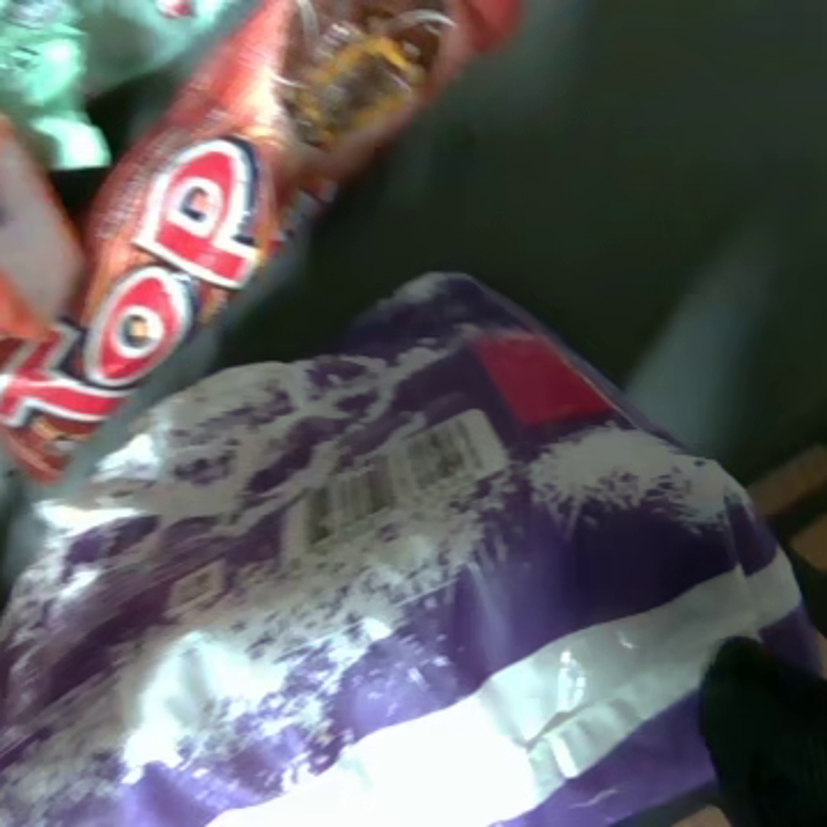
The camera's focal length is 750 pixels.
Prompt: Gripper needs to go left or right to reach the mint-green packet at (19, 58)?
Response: left

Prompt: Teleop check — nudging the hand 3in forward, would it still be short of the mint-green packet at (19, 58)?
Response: Yes

